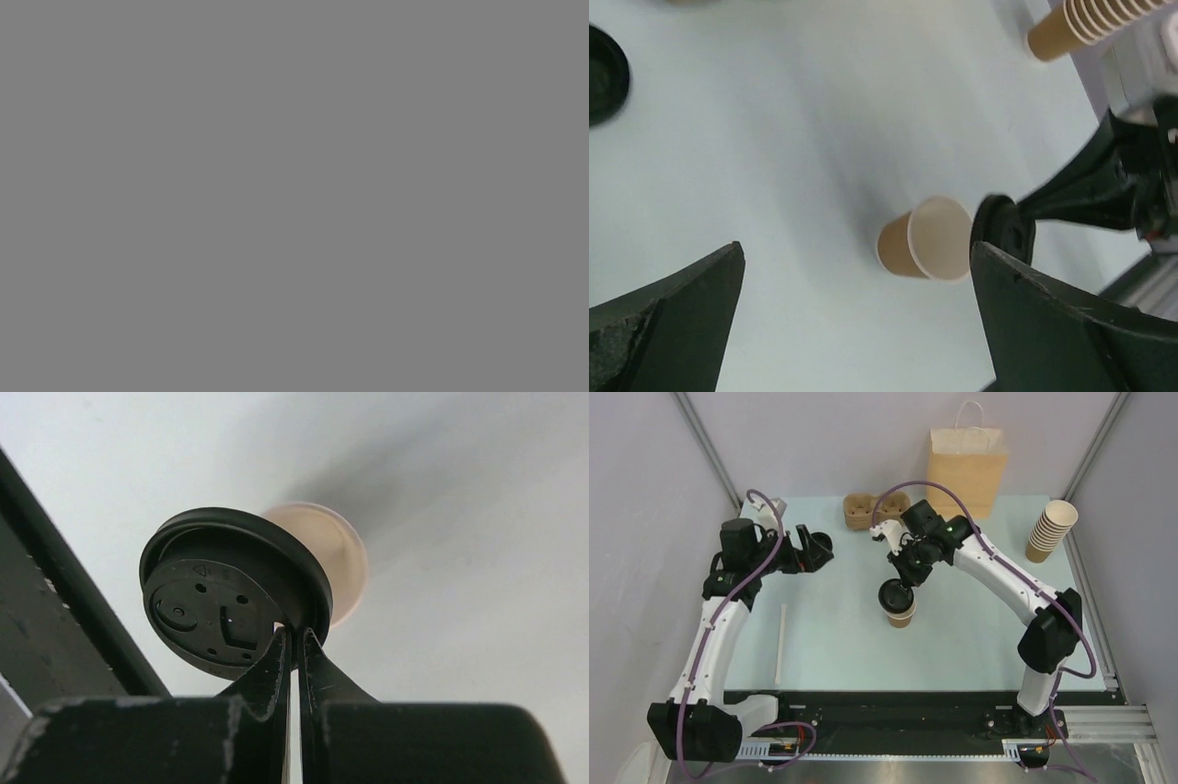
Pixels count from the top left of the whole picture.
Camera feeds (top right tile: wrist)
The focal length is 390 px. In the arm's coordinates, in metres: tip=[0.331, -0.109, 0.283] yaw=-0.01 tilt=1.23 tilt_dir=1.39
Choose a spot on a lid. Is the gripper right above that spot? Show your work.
Lid: pixel (999, 235)
Where the gripper would land: (743, 300)
Error right in the picture ≈ 0.160 m
Error up in the picture ≈ 0.041 m
Picture right, in the arm's axes = (cos(yaw), sin(yaw)) = (cos(-0.01), sin(-0.01)) = (1.000, -0.010)
Picture up, in the arm's axes = (-sin(yaw), cos(yaw)) = (0.010, 1.000)
Move = error right × picture right + error up × picture up = 0.160 × (1.000, -0.010) + 0.041 × (0.010, 1.000) = (0.160, 0.039) m
Target = tip + move = (0.331, -0.109) + (0.160, 0.039) = (0.491, -0.070) m
Length of the move = √(0.160² + 0.039²) = 0.165 m
Lined up (within 0.02 m)? 0.165 ≥ 0.02, so no
